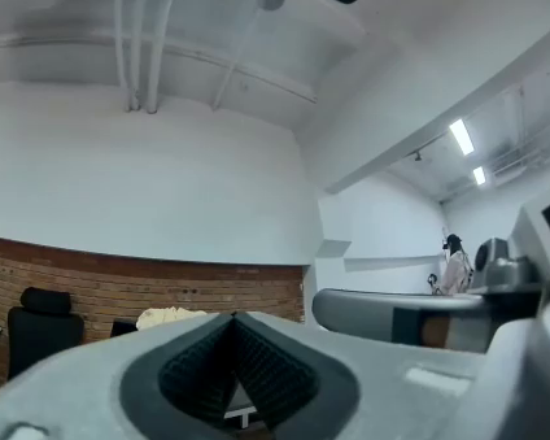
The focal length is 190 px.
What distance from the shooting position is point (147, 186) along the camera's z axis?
4.265ft

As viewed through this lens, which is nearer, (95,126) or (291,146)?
(95,126)

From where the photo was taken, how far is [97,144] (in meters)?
1.139

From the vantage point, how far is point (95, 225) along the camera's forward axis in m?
1.011

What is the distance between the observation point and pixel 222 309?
4.811 feet

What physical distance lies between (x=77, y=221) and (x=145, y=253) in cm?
56.8

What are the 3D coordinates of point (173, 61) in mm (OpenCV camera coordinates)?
(-864, -1478, 1342)

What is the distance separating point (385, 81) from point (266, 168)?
1.395 m

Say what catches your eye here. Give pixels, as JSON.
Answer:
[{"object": "cream garment", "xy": [169, 317]}]

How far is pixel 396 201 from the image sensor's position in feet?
11.367

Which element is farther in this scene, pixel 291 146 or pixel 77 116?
pixel 291 146

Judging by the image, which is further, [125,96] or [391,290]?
[391,290]

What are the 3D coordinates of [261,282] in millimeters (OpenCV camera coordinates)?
(-113, 565, 1729)

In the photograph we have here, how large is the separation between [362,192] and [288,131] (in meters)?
1.380

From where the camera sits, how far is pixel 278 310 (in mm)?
1727

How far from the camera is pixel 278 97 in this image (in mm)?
1994

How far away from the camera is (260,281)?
1.723 m

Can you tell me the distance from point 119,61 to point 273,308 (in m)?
2.433
